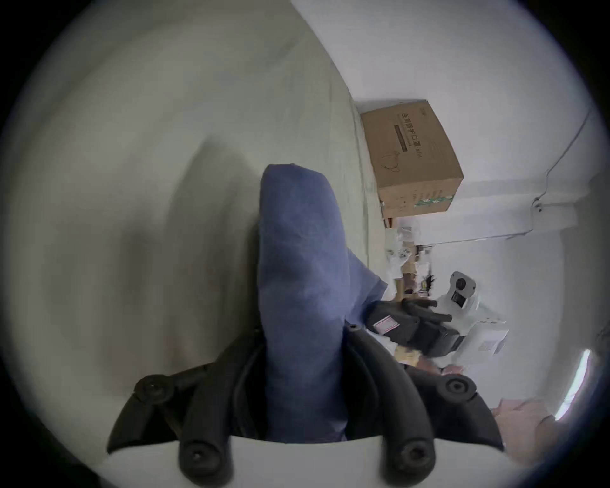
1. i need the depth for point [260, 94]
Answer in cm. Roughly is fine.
12
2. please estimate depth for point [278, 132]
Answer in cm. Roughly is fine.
15
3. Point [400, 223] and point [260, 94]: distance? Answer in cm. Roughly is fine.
158
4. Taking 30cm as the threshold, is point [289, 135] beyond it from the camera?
No.
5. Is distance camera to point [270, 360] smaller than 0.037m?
No.
